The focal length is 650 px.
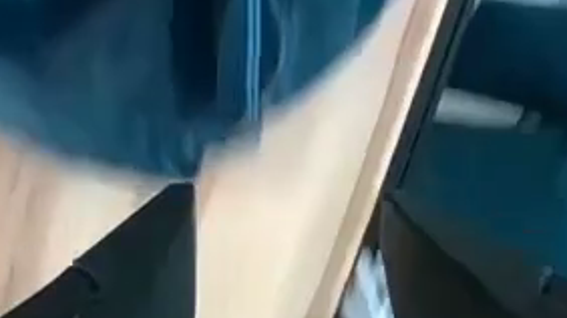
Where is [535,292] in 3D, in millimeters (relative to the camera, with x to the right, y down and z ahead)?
(27, 14, 74)

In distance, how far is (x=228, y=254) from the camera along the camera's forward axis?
26.3cm

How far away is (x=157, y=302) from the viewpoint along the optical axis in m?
0.07

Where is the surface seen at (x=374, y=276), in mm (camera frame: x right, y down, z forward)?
(44, 56, 326)

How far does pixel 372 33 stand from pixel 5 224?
6.62 inches

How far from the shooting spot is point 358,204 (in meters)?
0.31

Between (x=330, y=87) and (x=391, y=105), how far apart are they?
4.3 centimetres

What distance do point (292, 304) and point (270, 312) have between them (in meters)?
0.01

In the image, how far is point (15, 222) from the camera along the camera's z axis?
0.651 ft

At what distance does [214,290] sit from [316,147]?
0.07m

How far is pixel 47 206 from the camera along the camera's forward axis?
204 millimetres

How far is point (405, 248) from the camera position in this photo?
0.10 metres

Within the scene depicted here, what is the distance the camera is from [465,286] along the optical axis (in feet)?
0.26

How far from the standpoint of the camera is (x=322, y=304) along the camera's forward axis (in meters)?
0.31

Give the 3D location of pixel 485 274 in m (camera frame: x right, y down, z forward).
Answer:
(0.023, 0.013, 0.078)

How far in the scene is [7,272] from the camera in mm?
201
